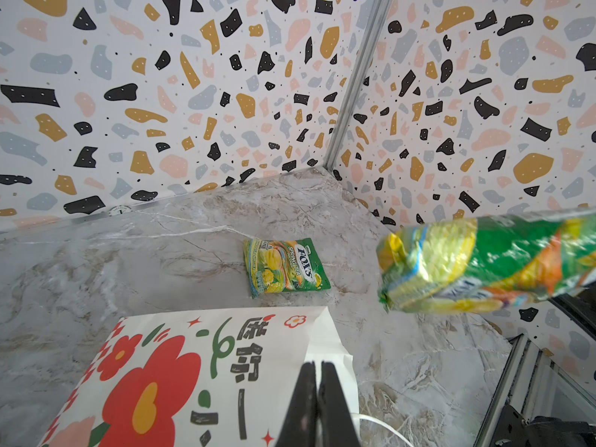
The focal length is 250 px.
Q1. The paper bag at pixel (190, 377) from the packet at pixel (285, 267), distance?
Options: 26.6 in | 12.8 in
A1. 12.8 in

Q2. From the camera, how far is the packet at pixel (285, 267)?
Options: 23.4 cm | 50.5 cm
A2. 50.5 cm

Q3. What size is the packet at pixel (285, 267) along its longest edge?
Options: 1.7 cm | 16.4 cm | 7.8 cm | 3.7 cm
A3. 16.4 cm

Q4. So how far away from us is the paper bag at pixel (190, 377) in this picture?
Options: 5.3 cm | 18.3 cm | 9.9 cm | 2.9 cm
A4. 18.3 cm

